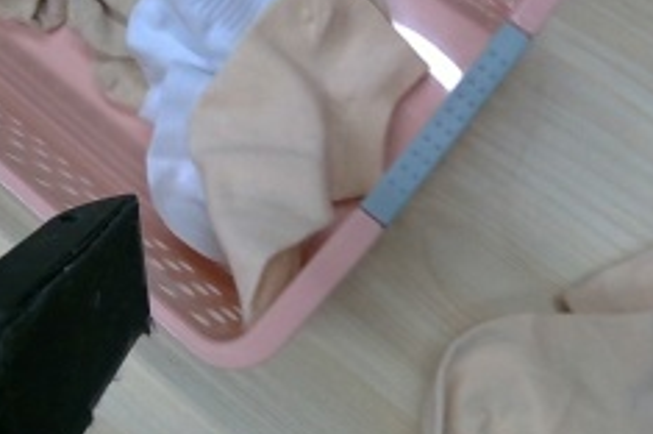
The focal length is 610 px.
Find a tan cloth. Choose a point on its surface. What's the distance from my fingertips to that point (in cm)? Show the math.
Where the fingertips would meet: at (404, 229), depth: about 11.2 cm
Tan cloth: at (290, 118), depth: about 24.1 cm
Ahead = object depth - fingertip depth = 24.1 - 11.2 = 12.9 cm
Right of the fingertips: about -3.5 cm
Down from the fingertips: about -3.5 cm
Distance = sqrt(ahead^2 + right^2 + down^2) = sqrt(12.9^2 + (-3.5)^2 + (-3.5)^2) = 13.8 cm
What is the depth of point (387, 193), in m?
0.19
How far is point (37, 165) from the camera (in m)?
0.23
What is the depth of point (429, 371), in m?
0.26
